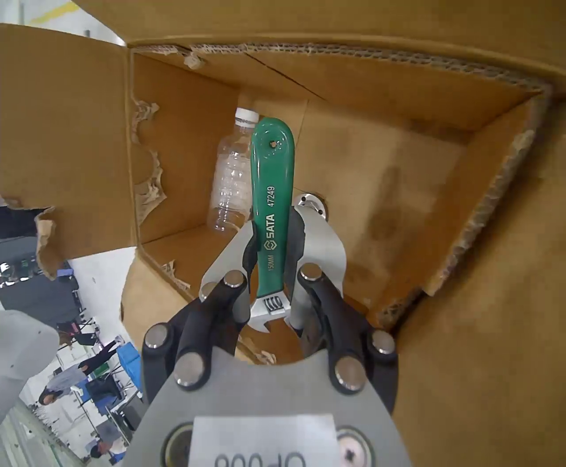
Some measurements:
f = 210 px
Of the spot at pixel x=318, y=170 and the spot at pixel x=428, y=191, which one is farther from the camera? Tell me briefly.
It's the spot at pixel x=318, y=170.

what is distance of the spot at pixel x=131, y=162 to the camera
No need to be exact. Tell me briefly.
22 cm, roughly.

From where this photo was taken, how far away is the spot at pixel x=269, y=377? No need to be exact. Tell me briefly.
5 cm or so.

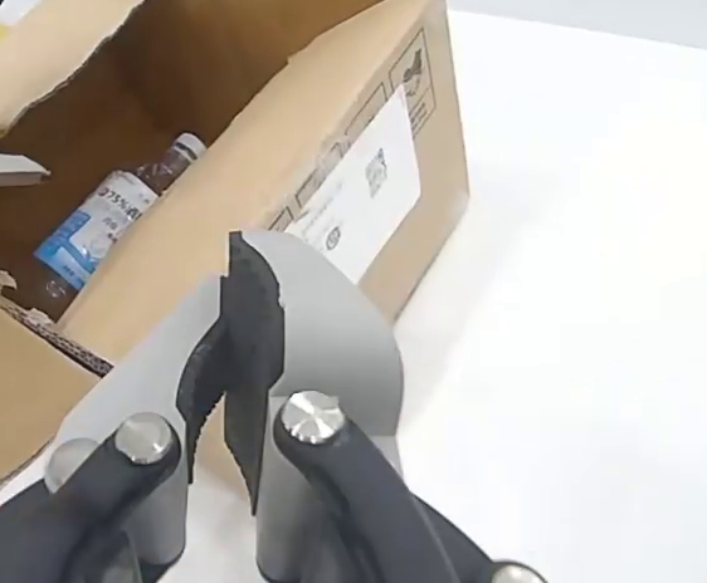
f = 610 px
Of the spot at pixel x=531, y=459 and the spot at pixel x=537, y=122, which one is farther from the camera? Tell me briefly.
It's the spot at pixel x=537, y=122.

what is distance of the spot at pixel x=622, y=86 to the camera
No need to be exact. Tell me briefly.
44 cm, roughly.

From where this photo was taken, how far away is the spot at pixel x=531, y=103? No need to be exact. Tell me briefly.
45 cm or so.

